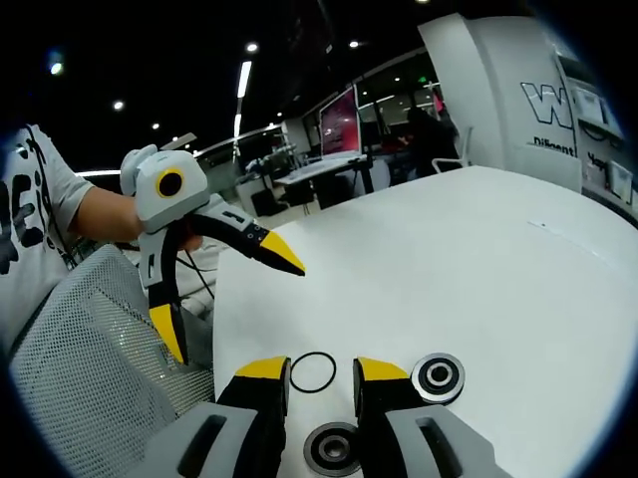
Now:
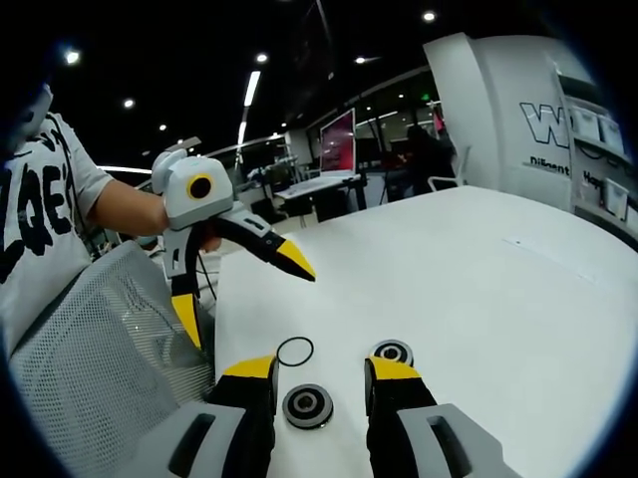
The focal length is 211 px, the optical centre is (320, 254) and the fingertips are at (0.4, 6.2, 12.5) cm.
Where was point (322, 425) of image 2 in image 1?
[355, 470]
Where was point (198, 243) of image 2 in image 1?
[176, 244]
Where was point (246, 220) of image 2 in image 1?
[225, 214]
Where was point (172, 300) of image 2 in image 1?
[150, 312]
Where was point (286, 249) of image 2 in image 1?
[270, 242]
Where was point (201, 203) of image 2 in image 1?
[174, 201]
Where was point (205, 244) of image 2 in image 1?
[186, 244]
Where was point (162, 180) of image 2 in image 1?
[132, 180]
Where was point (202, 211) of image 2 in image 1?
[177, 209]
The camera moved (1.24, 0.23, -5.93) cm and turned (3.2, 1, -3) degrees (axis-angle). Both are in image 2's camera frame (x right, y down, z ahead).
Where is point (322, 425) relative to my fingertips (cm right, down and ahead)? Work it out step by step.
In image 1: (355, 470)
Lens distortion: too large to triangulate
Depth by eye ~ 13.2 cm
Right of the camera ~ 0.1 cm
Down from the camera ~ 14.0 cm
From the fingertips = (right, down, depth) - fingertips = (0.1, 14.0, 13.2) - (0.4, 6.2, 12.5) = (-0.3, 7.8, 0.7) cm
If I closed now, would that point be between the fingertips? no
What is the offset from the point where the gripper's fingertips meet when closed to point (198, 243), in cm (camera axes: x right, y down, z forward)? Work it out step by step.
In image 1: (176, 244)
Lens distortion: too large to triangulate
Depth by eye ~ 20.9 cm
Right of the camera ~ -13.7 cm
Down from the camera ~ -1.3 cm
From the fingertips = (right, down, depth) - fingertips = (-13.7, -1.3, 20.9) - (0.4, 6.2, 12.5) = (-14.1, -7.5, 8.4) cm
If I closed now, would that point be between the fingertips? no
